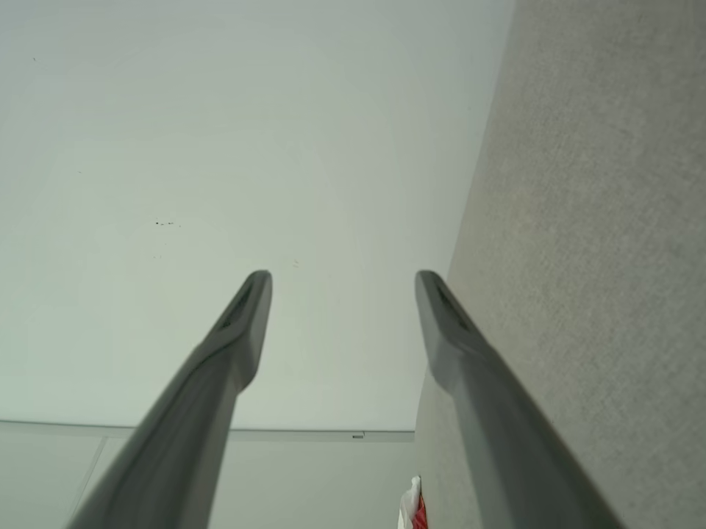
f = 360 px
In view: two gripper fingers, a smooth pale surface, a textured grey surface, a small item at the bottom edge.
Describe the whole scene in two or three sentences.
Two dark grey gripper fingers reach up from the bottom of the view, held apart with nothing between them. Behind them, a smooth, pale surface with a few small dark marks fills much of the left side, and a speckled grey surface covers the right. A small white and red item is partly visible at the bottom edge.
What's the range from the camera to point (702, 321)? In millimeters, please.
140
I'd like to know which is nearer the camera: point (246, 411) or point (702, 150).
point (702, 150)
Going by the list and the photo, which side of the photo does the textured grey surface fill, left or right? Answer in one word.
Right
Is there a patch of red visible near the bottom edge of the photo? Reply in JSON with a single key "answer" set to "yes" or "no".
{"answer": "yes"}
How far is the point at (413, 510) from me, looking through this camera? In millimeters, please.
610
